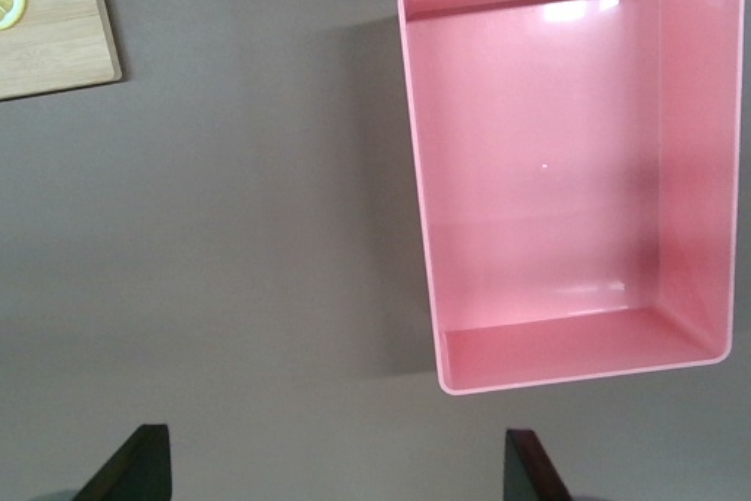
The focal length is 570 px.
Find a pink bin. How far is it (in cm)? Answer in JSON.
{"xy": [568, 362], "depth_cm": 49.2}
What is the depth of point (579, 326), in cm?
54.6
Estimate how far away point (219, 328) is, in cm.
56.1
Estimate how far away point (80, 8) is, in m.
0.47
